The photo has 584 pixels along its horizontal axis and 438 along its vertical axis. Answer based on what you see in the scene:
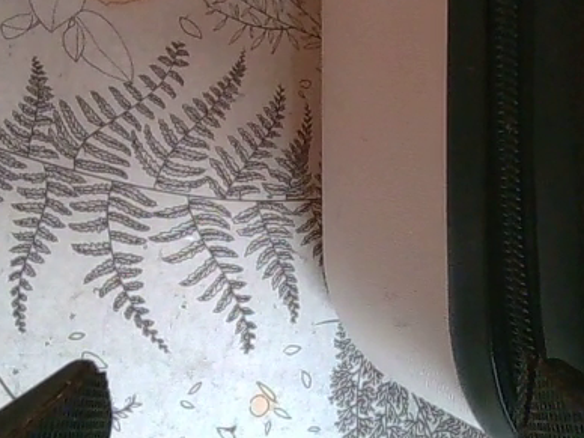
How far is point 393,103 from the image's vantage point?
0.159 metres

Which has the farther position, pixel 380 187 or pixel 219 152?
pixel 219 152

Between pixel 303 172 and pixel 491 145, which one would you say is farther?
pixel 303 172

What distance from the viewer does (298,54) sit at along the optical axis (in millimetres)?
213

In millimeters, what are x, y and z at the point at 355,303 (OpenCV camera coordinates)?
(21, 27, 194)

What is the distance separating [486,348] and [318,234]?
0.095 m

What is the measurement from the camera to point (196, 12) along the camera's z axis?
0.638 ft

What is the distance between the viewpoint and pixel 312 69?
215mm

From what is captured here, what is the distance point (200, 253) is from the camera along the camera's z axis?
195 mm

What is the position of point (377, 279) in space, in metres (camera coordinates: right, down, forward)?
(0.025, 0.018, 0.176)

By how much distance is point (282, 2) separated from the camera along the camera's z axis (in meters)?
0.209

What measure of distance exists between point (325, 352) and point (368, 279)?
0.157ft

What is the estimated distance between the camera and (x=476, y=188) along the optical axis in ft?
0.420

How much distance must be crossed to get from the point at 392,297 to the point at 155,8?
0.387 feet

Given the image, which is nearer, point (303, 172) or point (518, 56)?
point (518, 56)

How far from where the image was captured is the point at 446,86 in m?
0.135

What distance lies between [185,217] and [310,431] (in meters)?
0.089

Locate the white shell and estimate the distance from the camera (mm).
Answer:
(387, 98), 161 mm
